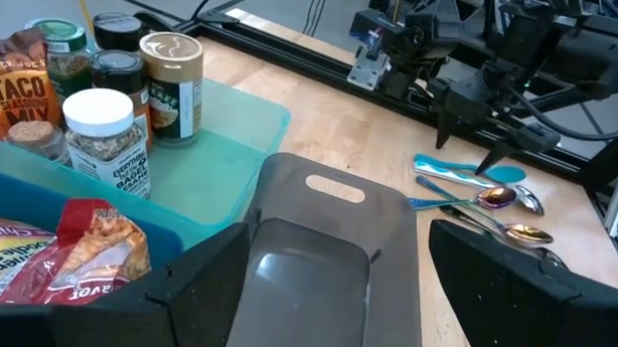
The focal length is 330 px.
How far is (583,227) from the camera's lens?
0.467 m

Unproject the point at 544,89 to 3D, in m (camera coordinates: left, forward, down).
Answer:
(-0.550, 0.762, -0.198)

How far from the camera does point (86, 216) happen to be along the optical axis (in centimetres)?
16.4

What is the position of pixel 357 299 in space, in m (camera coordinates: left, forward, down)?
(-0.045, 0.299, 0.116)

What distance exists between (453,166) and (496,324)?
1.479ft

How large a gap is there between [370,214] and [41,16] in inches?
108.28

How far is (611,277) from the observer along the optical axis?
406mm

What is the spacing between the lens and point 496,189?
1.487 feet

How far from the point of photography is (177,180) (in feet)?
1.127

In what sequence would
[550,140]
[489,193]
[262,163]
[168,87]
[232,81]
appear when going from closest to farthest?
[262,163] < [168,87] < [550,140] < [489,193] < [232,81]

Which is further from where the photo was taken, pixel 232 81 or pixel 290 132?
pixel 232 81

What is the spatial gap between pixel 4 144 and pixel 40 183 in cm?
3.8

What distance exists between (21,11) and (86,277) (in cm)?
281.7

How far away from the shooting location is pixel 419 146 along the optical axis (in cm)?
51.0

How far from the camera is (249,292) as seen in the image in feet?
0.911

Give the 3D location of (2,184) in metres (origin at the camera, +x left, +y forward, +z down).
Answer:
(0.216, 0.226, 0.008)

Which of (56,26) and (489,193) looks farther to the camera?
(489,193)

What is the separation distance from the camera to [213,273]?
76mm

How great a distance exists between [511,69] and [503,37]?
0.130ft

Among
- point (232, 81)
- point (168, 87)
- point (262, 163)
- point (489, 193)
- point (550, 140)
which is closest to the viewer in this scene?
point (262, 163)

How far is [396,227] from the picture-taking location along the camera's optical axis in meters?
0.299

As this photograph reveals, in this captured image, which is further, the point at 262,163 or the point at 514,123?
the point at 514,123

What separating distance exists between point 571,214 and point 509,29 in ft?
0.969
